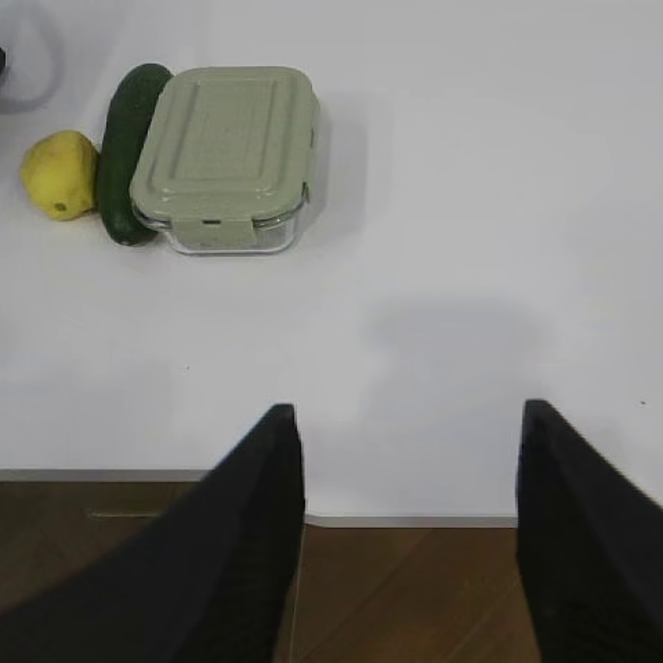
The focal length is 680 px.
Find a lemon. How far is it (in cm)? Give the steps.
Location: (61, 176)
Endpoints: (58, 133), (58, 220)
Apparent span = 220 - 133 = 87 px
True span ~ 5.7 cm
Distance from the camera = focal length * true span / apparent span = 680 * 5.7 / 87 = 44.6 cm
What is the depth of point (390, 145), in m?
0.491
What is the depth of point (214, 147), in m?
0.413
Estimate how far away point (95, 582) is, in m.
0.069
